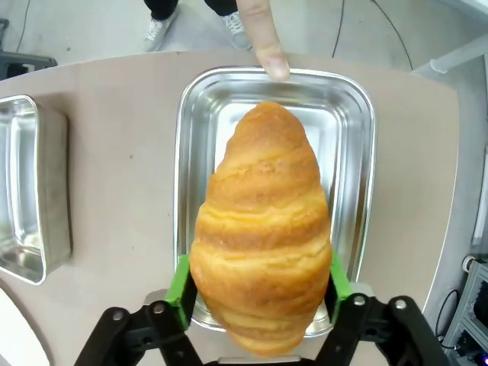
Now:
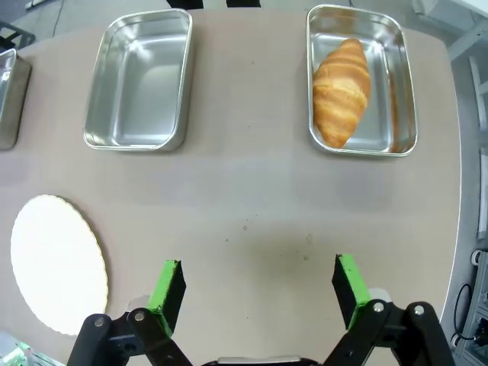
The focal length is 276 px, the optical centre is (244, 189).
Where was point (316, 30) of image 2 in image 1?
[220, 100]
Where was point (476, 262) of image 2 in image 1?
[467, 269]
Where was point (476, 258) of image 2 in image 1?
[467, 265]
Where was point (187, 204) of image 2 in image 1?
[90, 313]
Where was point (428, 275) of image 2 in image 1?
out of view
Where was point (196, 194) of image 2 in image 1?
[95, 306]
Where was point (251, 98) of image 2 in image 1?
[132, 210]
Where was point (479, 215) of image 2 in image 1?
[477, 220]
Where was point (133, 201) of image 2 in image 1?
[47, 298]
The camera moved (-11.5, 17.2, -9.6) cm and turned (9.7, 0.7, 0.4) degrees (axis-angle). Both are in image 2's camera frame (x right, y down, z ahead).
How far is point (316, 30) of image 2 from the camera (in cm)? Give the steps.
Same point in image 1: (220, 100)
Lens distortion: too large to triangulate
Estimated depth ≈ 30.9 cm
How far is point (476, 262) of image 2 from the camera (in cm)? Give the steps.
Same point in image 1: (467, 269)
Lens distortion: too large to triangulate
Estimated depth ≈ 104.3 cm
